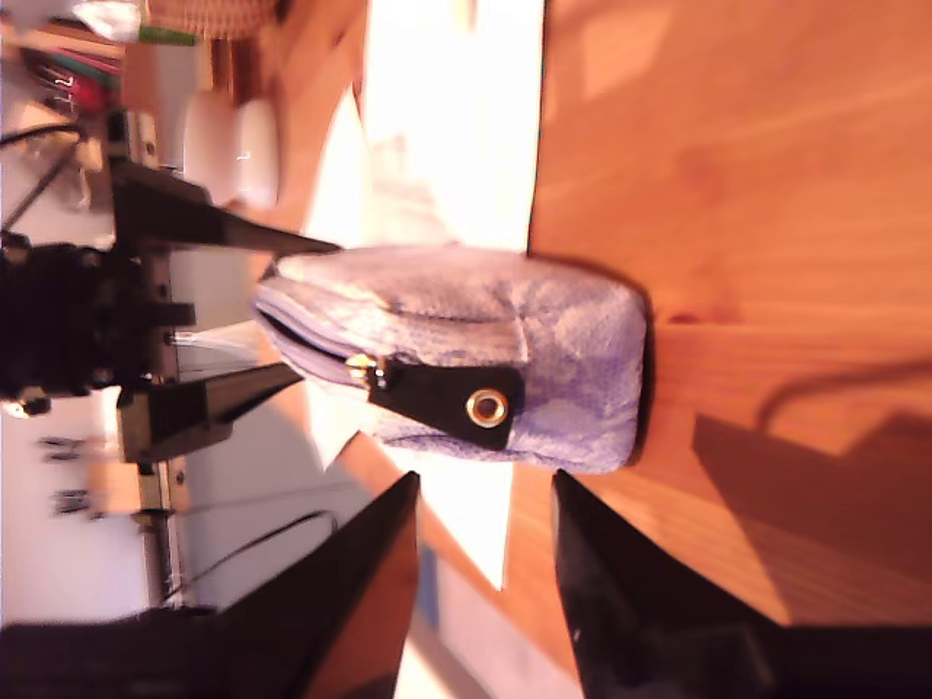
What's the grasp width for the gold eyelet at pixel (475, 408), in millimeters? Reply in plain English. The width of the gold eyelet at pixel (475, 408) is 10mm.
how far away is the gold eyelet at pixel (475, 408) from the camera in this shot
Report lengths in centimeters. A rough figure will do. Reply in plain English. Relative to the camera, the gold eyelet at pixel (475, 408) sits at a depth of 16cm.
